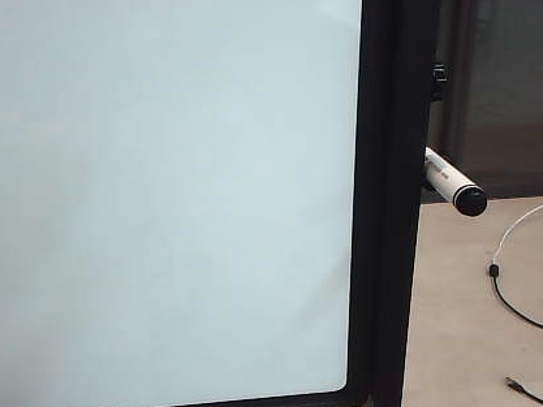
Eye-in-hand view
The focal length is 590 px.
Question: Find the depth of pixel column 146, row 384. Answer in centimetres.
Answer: Approximately 39.8cm.

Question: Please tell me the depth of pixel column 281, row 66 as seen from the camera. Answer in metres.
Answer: Depth: 0.313m.

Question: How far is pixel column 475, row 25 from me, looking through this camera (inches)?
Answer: Somewhere near 72.9in.

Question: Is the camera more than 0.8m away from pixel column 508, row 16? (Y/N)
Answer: Y

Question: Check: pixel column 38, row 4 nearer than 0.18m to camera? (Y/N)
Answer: N

